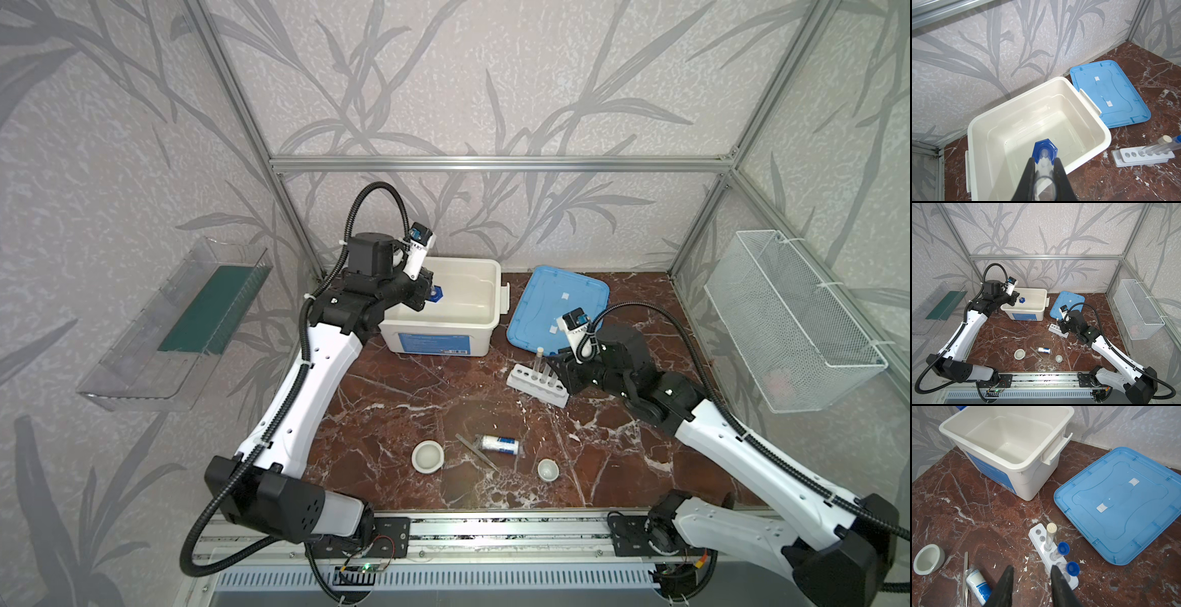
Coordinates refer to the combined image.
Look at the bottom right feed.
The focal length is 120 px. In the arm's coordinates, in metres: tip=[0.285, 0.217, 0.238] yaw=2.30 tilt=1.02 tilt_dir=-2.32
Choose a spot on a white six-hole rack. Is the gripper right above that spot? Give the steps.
White six-hole rack: pixel (1034, 532)
Going straight down, the gripper lands at: (1043, 576)
Error right in the picture: about -0.012 m
Error up in the picture: about 0.087 m
Picture right, in the arm's axes = (cos(yaw), sin(yaw)) = (cos(2.30), sin(2.30)) = (-0.666, 0.746)
Picture up, in the arm's axes = (-sin(yaw), cos(yaw)) = (-0.746, -0.666)
Move = error right * picture right + error up * picture up = -0.012 * (-0.666, 0.746) + 0.087 * (-0.746, -0.666) = (-0.057, -0.067) m
Goal = tip + move = (0.285, 0.217) + (-0.057, -0.067) = (0.228, 0.150) m
Length of the move = sqrt((-0.057)^2 + (-0.067)^2) = 0.088 m
Lined up (within 0.02 m)? 0.088 >= 0.02, so no
